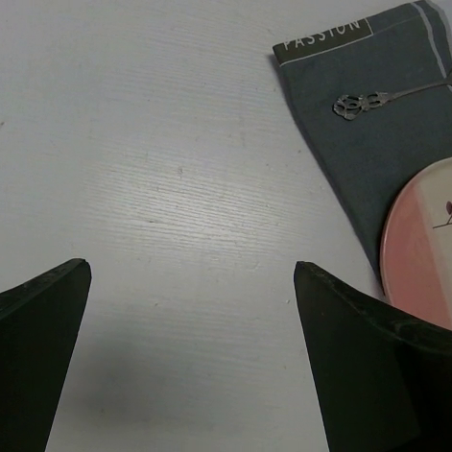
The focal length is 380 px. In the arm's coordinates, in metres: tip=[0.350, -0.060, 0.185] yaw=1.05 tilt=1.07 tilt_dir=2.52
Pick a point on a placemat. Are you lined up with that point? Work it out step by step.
Placemat: at (384, 136)
Spot straight below the gripper: (160, 280)
Offset right in the picture: about 0.208 m
Offset up in the picture: about 0.138 m
Picture right, in the arm's axes = (cos(yaw), sin(yaw)) = (cos(1.05), sin(1.05)) = (0.498, 0.867)
Picture up, in the arm's axes = (-sin(yaw), cos(yaw)) = (-0.867, 0.498)
Move = offset right * picture right + offset up * picture up = 0.208 * (0.498, 0.867) + 0.138 * (-0.867, 0.498) = (-0.016, 0.249) m
New position = tip + move = (0.350, -0.060) + (-0.016, 0.249) = (0.334, 0.189) m
Distance to move = sqrt((-0.016)^2 + 0.249^2) = 0.250 m
Lined up (within 0.02 m)? 0.250 >= 0.02, so no
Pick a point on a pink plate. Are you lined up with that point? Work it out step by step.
Pink plate: at (450, 242)
Spot straight below the gripper: (160, 280)
Offset right in the picture: about 0.269 m
Offset up in the picture: about 0.038 m
Picture right, in the arm's axes = (cos(yaw), sin(yaw)) = (cos(1.05), sin(1.05)) = (0.498, 0.867)
Picture up, in the arm's axes = (-sin(yaw), cos(yaw)) = (-0.867, 0.498)
Move = offset right * picture right + offset up * picture up = 0.269 * (0.498, 0.867) + 0.038 * (-0.867, 0.498) = (0.101, 0.252) m
New position = tip + move = (0.350, -0.060) + (0.101, 0.252) = (0.451, 0.192) m
Distance to move = sqrt(0.101^2 + 0.252^2) = 0.271 m
Lined up (within 0.02 m)? 0.271 >= 0.02, so no
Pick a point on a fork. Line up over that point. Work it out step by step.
Fork: at (413, 88)
Spot straight below the gripper: (160, 280)
Offset right in the picture: about 0.243 m
Offset up in the picture: about 0.190 m
Picture right, in the arm's axes = (cos(yaw), sin(yaw)) = (cos(1.05), sin(1.05)) = (0.498, 0.867)
Picture up, in the arm's axes = (-sin(yaw), cos(yaw)) = (-0.867, 0.498)
Move = offset right * picture right + offset up * picture up = 0.243 * (0.498, 0.867) + 0.190 * (-0.867, 0.498) = (-0.044, 0.305) m
New position = tip + move = (0.350, -0.060) + (-0.044, 0.305) = (0.306, 0.245) m
Distance to move = sqrt((-0.044)^2 + 0.305^2) = 0.308 m
Already lined up (within 0.02 m)? 0.308 >= 0.02, so no
